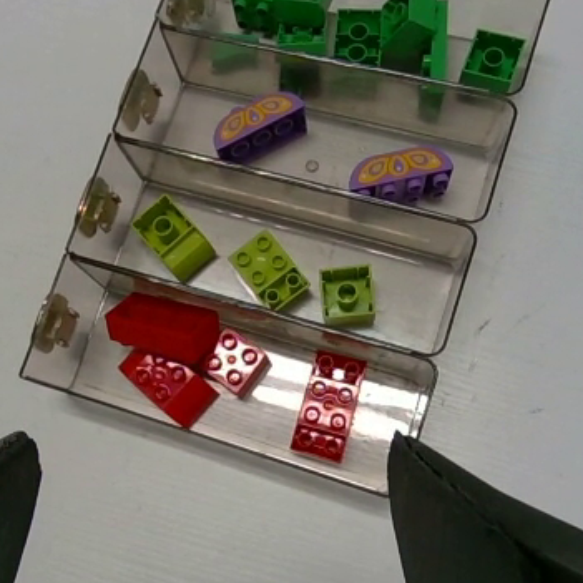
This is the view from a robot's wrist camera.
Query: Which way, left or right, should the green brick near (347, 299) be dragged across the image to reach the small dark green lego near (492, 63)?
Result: right
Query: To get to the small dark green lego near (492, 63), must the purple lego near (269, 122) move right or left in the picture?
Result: right
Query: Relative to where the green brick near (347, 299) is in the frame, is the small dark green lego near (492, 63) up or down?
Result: up
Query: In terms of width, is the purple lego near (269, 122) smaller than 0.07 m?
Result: yep
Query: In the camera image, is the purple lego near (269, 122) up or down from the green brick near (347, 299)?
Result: up
